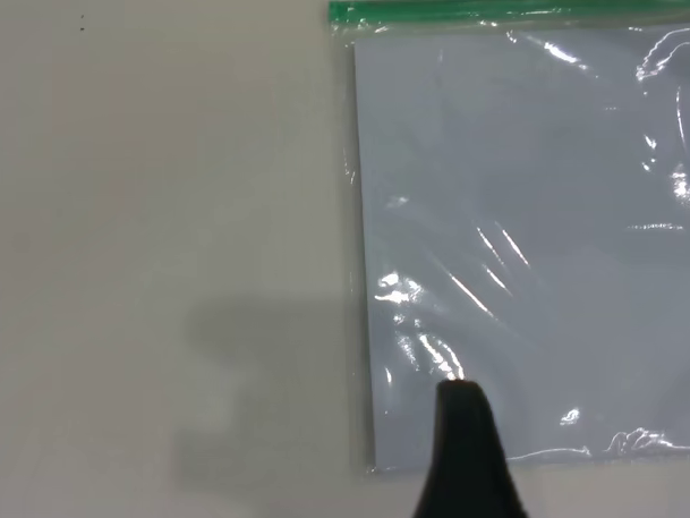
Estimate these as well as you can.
Say whether the spot at pixel (380, 341) is located less than 7 in from the camera that shot this. (yes/no)
no

If I'm looking through this camera, how far away is the spot at pixel (496, 139) in inches? Use a full sentence.
Relative to the camera, the spot at pixel (496, 139) sits at a depth of 14.0 in.

Tell me the distance from the camera to the spot at pixel (27, 473). I need it in inches. Use a full sentence.
In this image, the depth of the spot at pixel (27, 473) is roughly 13.0 in.

Estimate how far from the lens the spot at pixel (625, 516) is. I need it in inches. Use a full sentence.
From the viewpoint of this photo, the spot at pixel (625, 516) is 13.3 in away.

What's the straight distance from the spot at pixel (625, 516) over to the spot at pixel (442, 186) in inches? Use a full sentence.
Between the spot at pixel (625, 516) and the spot at pixel (442, 186), the distance is 7.3 in.

Say the depth of the spot at pixel (581, 87). I need it in inches. Use a full sentence.
From where the picture was taken, the spot at pixel (581, 87) is about 14.1 in away.

